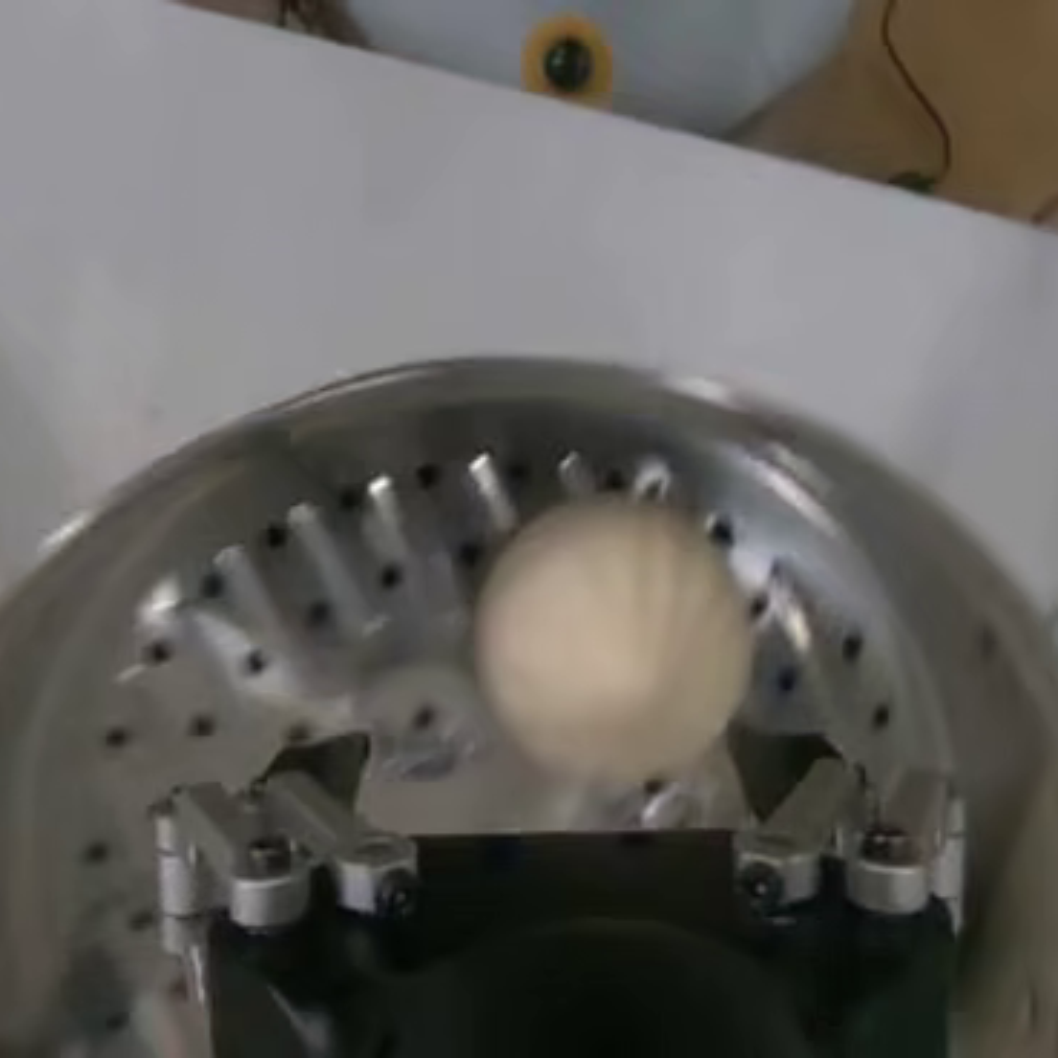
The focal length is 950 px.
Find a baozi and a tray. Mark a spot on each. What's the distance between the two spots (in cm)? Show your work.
Baozi: at (593, 639), depth ≈ 23.3 cm
Tray: at (219, 677), depth ≈ 27.0 cm
Offset in the image plane ≈ 10.5 cm
Depth offset = 27.0 - 23.3 = 3.7 cm
Total distance = √(offset in the image plane² + depth offset²) = √(10.5² + 3.7²) = 11.1 cm
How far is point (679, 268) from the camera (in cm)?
40.9
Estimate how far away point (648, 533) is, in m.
0.242
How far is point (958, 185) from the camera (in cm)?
117.5
